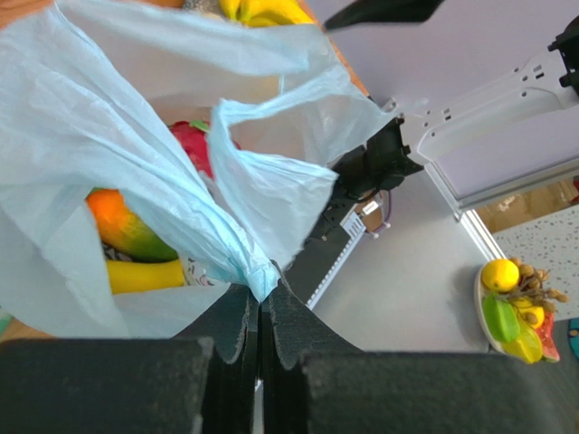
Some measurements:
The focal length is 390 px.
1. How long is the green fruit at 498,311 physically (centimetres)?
about 8.7 cm
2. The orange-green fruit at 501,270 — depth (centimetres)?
about 79.3 cm
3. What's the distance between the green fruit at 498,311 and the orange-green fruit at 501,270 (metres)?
about 0.086 m
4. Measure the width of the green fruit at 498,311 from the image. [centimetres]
about 6.1 cm
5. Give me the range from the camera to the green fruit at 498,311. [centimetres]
about 76.2 cm
